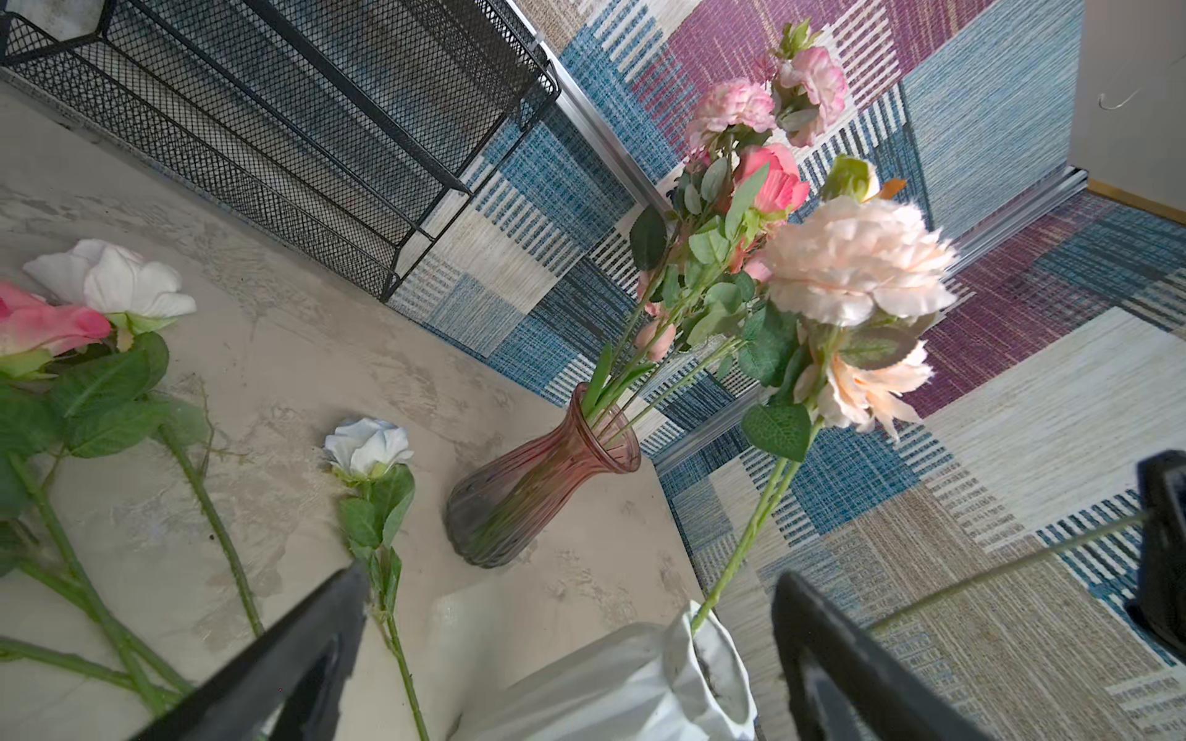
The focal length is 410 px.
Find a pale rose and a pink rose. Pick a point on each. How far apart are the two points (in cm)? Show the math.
Pale rose: at (862, 258), depth ≈ 16.3 cm
Pink rose: at (784, 191), depth ≈ 37.4 cm
Gap across the image ≈ 13.1 cm
Depth gap = 37.4 − 16.3 = 21.1 cm
Straight-line distance = √(gap across the image² + depth gap²) = √(13.1² + 21.1²) = 24.8 cm
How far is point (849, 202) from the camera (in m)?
0.173
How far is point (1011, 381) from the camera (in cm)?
68.6
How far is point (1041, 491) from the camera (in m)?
0.613
